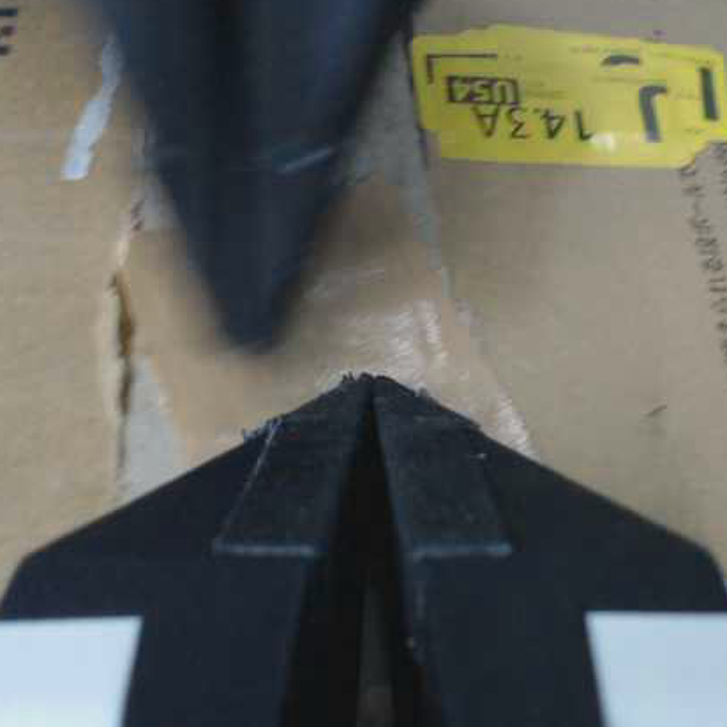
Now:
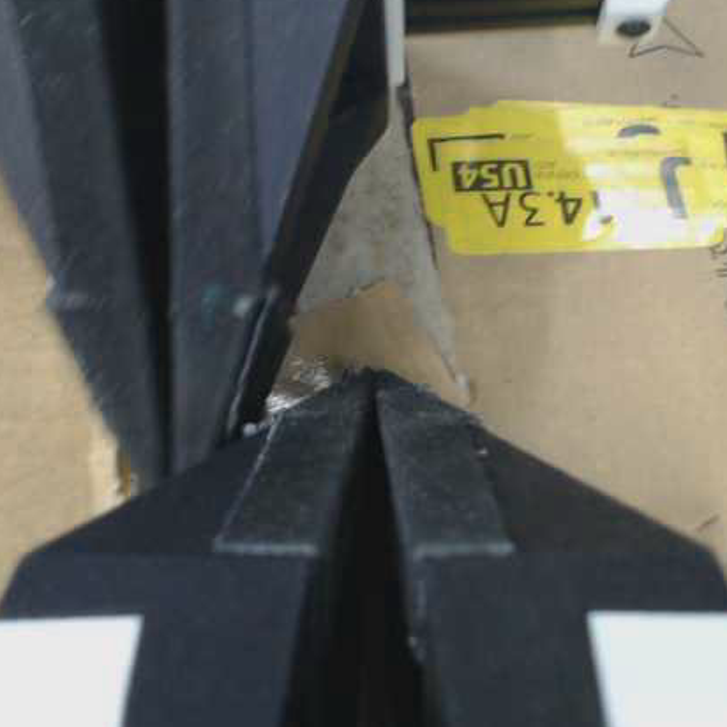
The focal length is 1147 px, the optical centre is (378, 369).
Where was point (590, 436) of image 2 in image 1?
[552, 332]
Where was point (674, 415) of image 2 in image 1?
[632, 317]
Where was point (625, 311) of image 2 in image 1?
[593, 223]
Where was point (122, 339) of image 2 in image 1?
moved
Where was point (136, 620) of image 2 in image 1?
on the gripper
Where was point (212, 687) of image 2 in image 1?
on the gripper
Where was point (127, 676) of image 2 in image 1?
on the gripper
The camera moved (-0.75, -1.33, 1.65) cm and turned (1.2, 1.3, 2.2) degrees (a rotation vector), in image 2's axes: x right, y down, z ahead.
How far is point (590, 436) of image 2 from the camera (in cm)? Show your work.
In image 1: (552, 332)
Lens distortion: small
With the camera's turn undone = (552, 332) rotated by (-1.2, -1.3, -2.2) degrees = (524, 350)
Disparity in y = 350 - 436 = -86 px
Pixels from centre = 350 - 369 = -19 px
Depth = (focal length * move down - pixels from centre * move ahead) / disparity = (1147 * (-1.33) - (-19) * 1.65) / (-86) = (-1525.51 - (-31.35)) / (-86) = -1494.16 / (-86) = 17.4 cm
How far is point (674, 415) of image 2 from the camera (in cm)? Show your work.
In image 1: (632, 317)
Lens distortion: small
With the camera's turn undone = (632, 317) rotated by (-1.2, -1.3, -2.2) degrees = (603, 332)
Disparity in y = 332 - 415 = -83 px
Pixels from centre = 332 - 369 = -37 px
Depth = (focal length * move down - pixels from centre * move ahead) / disparity = (1147 * (-1.33) - (-37) * 1.65) / (-83) = (-1525.51 - (-61.05)) / (-83) = -1464.46 / (-83) = 17.6 cm
